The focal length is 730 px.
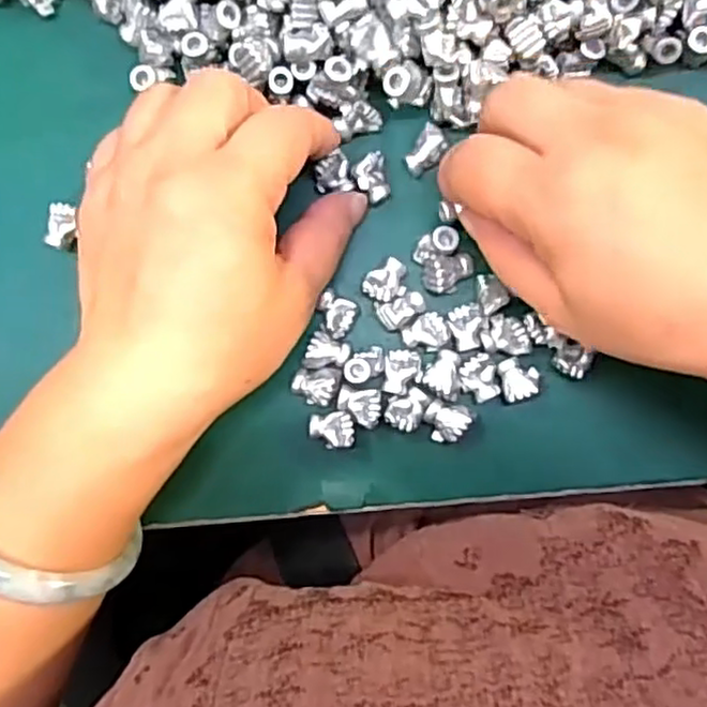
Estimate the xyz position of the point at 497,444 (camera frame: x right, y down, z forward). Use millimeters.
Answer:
(55, 34, 279)

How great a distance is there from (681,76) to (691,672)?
0.708 feet

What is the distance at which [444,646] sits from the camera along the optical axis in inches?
7.38

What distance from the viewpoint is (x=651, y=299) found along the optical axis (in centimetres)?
20.3

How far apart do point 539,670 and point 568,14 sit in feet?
0.70

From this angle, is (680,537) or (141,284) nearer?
(680,537)

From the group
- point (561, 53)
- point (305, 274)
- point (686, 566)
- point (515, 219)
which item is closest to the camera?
point (686, 566)

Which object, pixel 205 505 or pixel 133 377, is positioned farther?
pixel 205 505

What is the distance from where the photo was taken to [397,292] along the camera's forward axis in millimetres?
275

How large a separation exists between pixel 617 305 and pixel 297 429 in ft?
0.42

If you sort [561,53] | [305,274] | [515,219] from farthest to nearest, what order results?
1. [561,53]
2. [305,274]
3. [515,219]

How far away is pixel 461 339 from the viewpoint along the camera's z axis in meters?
0.27

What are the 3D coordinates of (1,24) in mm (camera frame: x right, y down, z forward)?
(-139, -130, 289)

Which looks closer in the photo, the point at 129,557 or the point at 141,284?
the point at 141,284

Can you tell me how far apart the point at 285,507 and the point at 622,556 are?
0.422ft

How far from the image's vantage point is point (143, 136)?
0.23m

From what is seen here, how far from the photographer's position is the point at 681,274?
197 mm

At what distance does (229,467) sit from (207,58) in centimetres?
15.5

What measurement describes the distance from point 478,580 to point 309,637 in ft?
0.19

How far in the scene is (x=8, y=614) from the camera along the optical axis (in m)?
0.23

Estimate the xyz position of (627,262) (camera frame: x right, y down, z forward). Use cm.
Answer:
(7.5, -2.5, 20.0)

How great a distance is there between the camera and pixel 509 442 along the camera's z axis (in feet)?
0.92

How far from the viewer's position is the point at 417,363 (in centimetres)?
27.2
